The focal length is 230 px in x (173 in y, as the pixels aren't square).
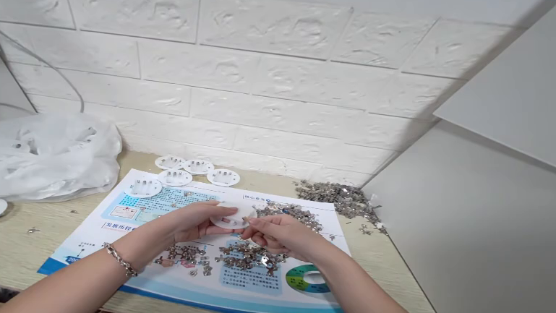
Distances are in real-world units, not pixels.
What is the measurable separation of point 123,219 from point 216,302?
21.1cm

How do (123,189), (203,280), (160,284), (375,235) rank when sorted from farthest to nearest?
(375,235) → (123,189) → (203,280) → (160,284)

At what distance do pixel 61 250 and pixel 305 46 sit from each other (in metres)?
0.518

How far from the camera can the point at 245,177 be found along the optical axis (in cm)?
53.7

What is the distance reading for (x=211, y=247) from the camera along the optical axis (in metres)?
0.312

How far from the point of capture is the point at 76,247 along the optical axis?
0.232 meters

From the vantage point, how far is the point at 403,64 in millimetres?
437

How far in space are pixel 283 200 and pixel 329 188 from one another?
13.4 centimetres

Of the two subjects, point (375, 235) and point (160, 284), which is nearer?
point (160, 284)

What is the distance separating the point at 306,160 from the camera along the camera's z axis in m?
0.554

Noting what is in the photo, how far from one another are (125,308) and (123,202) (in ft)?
0.704

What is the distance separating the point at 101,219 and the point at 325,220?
1.310 feet

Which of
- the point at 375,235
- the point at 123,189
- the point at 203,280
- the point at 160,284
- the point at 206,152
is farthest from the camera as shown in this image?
the point at 206,152

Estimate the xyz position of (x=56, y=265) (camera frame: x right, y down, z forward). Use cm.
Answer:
(-27.4, 18.1, 19.9)

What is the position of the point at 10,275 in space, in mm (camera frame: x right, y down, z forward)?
(-322, 190, 171)

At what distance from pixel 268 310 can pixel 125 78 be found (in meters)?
0.535

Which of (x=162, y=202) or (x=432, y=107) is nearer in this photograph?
(x=162, y=202)

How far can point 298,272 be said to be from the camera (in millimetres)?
325

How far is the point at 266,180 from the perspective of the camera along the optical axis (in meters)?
0.548

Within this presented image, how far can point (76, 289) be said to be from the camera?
15.3 centimetres

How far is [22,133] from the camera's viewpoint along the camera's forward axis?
327mm

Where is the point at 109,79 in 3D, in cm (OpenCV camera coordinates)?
(-30.8, -19.4, 39.6)
